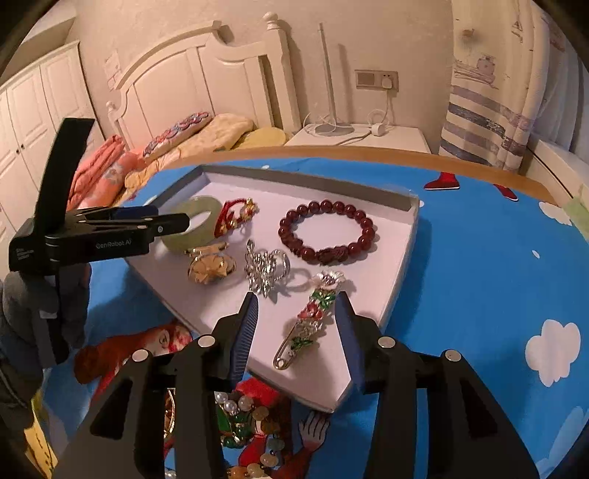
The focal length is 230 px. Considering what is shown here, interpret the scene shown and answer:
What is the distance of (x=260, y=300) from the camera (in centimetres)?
16.1

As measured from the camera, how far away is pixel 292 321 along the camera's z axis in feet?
0.48

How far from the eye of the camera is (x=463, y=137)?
461mm

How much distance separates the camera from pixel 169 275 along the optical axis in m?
0.19

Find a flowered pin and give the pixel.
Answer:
(313, 317)

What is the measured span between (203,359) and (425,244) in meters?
0.18

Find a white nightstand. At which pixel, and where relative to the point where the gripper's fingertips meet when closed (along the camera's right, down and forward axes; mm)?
(367, 138), offset (251, -407, 584)

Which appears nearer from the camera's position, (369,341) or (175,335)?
(369,341)

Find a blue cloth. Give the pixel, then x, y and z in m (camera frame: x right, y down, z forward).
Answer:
(478, 265), at (0.152, 0.018, 0.145)

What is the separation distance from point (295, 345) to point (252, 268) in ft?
0.23

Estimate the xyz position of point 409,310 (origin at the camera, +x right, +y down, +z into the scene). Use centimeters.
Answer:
(7.7, 4.5, 13.6)

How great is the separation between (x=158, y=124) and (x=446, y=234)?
1.60 m

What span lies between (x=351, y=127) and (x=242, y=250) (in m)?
0.81

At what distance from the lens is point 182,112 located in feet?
3.37

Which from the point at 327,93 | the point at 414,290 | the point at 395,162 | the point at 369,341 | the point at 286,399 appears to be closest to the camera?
the point at 369,341

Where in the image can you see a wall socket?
[375,79]

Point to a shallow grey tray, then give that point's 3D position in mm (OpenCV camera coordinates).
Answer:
(337, 374), at (24, 76, 115)

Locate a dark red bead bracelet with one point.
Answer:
[327, 230]

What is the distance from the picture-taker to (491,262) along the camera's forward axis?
143 mm

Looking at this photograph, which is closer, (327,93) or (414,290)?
(414,290)

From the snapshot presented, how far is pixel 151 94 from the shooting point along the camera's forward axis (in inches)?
37.92

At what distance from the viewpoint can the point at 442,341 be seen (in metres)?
0.12

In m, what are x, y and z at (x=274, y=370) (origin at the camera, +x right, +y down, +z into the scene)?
(-0.013, 0.077, 0.122)
